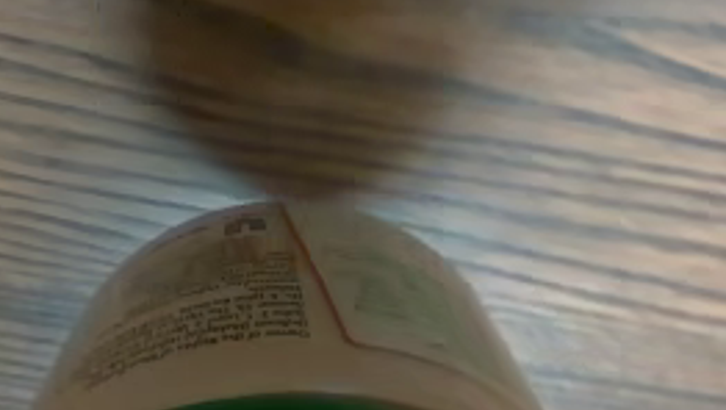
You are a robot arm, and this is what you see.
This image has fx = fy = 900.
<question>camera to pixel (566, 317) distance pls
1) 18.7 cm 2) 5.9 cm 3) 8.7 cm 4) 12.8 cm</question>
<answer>1</answer>
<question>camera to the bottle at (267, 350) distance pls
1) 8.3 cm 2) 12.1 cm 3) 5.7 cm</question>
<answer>1</answer>
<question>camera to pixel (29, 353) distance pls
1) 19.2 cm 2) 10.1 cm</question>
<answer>1</answer>
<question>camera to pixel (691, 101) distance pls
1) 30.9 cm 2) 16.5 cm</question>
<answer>2</answer>
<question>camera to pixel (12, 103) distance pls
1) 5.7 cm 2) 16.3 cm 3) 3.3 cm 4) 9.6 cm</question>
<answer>2</answer>
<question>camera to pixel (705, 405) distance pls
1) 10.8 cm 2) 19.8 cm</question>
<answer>2</answer>
